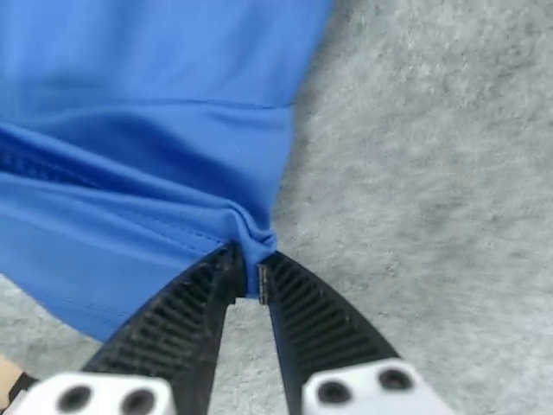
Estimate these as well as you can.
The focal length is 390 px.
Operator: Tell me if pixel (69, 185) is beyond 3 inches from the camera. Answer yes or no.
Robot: Yes.
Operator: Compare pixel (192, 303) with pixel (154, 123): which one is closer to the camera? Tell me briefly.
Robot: pixel (192, 303)
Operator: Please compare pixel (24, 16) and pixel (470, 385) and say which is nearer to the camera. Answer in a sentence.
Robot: I'd say pixel (24, 16).
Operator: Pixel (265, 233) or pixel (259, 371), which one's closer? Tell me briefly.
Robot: Should be pixel (265, 233).
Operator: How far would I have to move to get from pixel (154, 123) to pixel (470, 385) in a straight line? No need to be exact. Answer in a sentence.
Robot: It's about 8 inches.
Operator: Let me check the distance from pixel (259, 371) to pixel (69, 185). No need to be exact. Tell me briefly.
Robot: Estimated: 4 inches.
